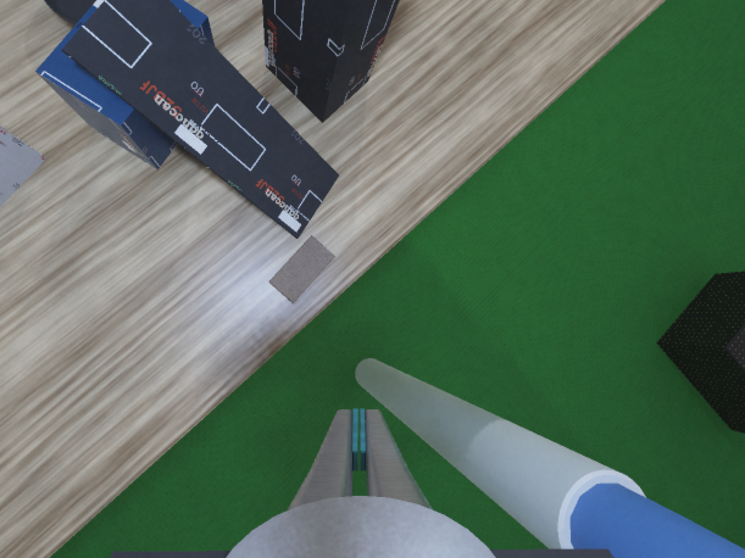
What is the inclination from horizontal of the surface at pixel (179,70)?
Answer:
approx. 34°
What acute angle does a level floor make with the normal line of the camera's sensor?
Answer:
approx. 77°
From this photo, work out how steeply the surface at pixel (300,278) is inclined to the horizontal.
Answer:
approx. 0°
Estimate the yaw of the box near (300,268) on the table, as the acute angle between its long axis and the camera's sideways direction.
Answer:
approx. 49°
